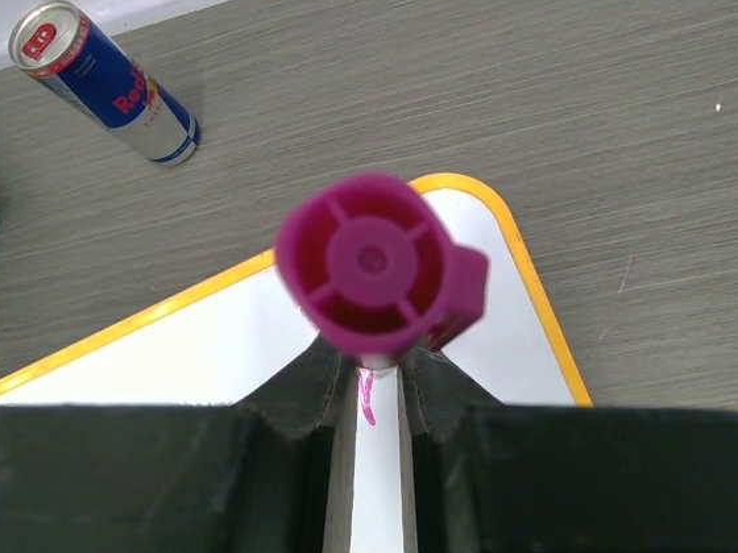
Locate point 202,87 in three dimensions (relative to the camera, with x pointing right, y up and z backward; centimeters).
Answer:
(-14.4, 16.4, -44.5)

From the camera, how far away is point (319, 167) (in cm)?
39.3

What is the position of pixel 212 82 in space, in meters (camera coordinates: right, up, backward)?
(-0.134, 0.168, -0.443)

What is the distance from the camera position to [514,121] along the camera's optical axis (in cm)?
36.1

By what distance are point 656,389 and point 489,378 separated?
0.572 feet

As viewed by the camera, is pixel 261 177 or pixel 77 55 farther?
pixel 261 177

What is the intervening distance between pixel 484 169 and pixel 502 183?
0.017 meters

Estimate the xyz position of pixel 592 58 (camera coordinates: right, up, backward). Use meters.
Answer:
(0.160, 0.157, -0.358)

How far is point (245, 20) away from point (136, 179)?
17.0 cm

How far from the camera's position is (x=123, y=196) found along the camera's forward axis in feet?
1.429

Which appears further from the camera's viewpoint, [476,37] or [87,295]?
[87,295]

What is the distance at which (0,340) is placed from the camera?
43.0 centimetres

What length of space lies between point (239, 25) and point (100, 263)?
9.34 inches

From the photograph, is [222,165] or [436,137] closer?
[436,137]

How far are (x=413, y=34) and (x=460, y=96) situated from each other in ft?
0.235

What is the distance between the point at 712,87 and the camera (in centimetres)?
33.1

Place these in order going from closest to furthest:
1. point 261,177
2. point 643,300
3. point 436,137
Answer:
point 643,300 → point 436,137 → point 261,177

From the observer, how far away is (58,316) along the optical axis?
421 millimetres

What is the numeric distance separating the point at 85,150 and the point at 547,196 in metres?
0.395

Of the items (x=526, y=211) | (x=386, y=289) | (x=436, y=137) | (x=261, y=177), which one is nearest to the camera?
(x=386, y=289)

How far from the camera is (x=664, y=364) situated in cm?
29.8

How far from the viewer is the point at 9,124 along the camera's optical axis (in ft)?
1.621

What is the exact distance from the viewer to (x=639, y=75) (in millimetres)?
346
